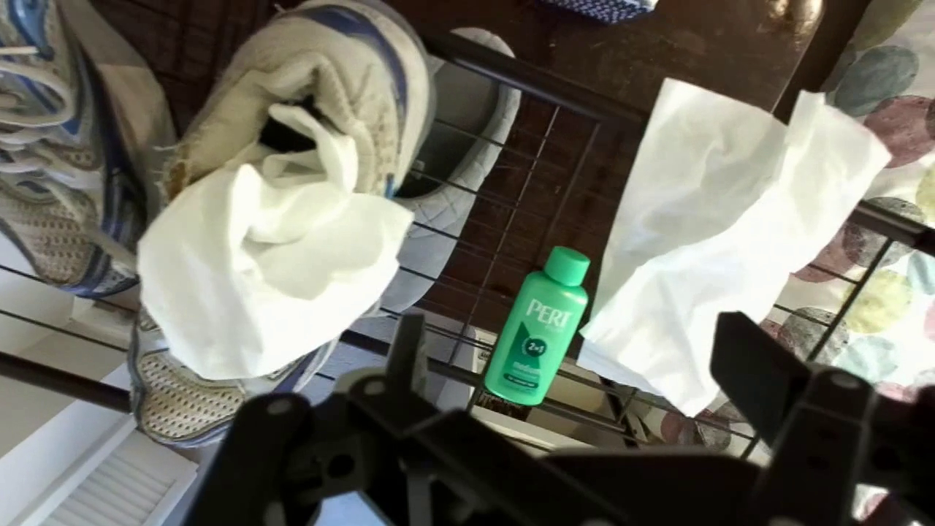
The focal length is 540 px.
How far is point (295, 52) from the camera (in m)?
0.194
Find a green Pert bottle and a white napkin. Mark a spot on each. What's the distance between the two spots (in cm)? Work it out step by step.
Green Pert bottle: pixel (543, 320), depth: about 30.9 cm
White napkin: pixel (745, 191), depth: about 28.1 cm
Offset across the image: about 12.4 cm
Depth offset = 30.9 - 28.1 = 2.8 cm
Distance = sqrt(offset across the image^2 + depth offset^2) = sqrt(12.4^2 + 2.8^2) = 12.7 cm
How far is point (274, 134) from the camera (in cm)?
22.6
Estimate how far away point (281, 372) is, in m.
0.270
